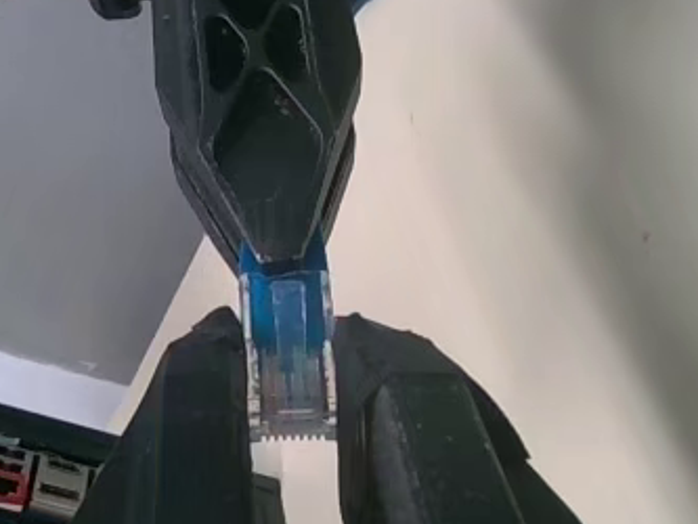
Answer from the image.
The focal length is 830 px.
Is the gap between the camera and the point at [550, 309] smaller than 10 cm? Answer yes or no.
No.

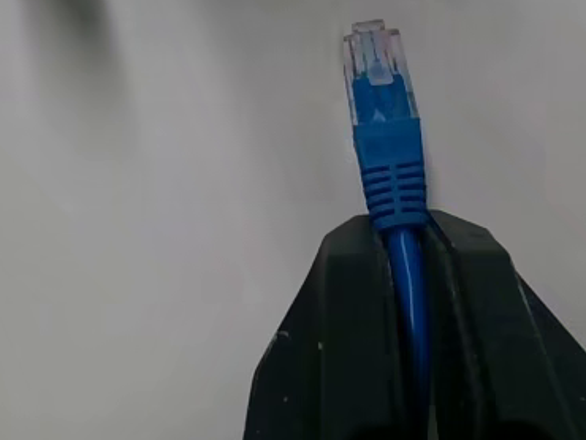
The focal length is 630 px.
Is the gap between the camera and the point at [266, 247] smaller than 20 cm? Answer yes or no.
Yes.

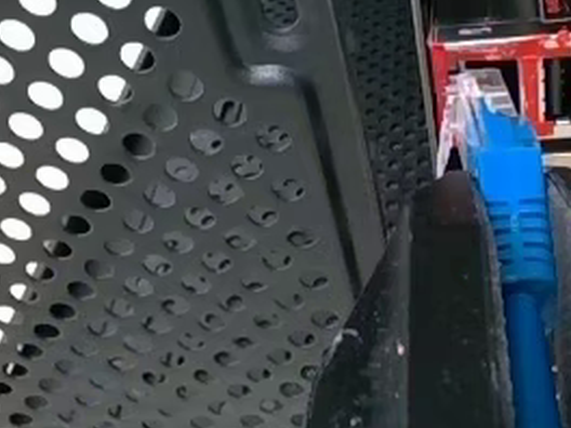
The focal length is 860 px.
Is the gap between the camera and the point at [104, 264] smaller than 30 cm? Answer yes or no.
Yes.

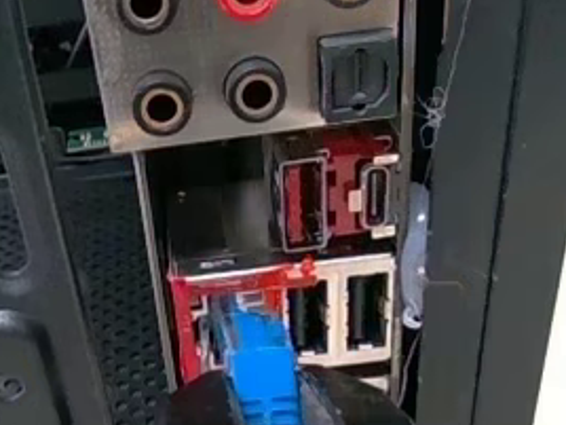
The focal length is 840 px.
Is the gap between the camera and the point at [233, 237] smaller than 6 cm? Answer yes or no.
No.

